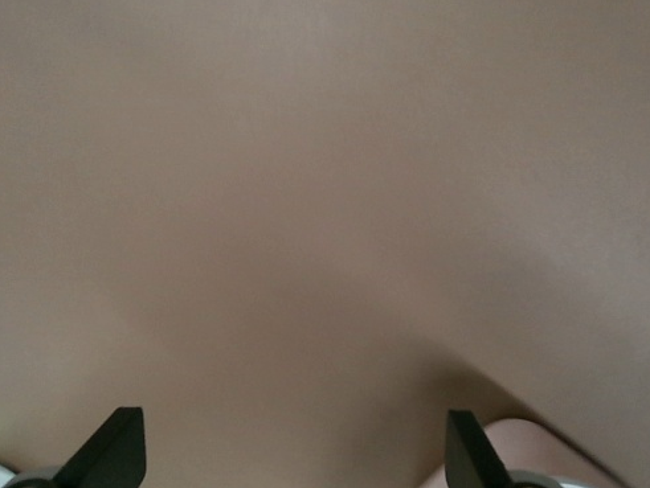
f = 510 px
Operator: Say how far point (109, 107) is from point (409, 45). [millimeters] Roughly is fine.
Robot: 306 millimeters
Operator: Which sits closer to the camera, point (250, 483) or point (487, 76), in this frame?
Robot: Point (487, 76)
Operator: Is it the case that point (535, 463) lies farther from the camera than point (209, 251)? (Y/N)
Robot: N
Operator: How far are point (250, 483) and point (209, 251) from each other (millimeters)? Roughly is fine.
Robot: 293 millimeters
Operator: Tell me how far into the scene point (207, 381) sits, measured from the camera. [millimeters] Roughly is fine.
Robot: 591 millimeters
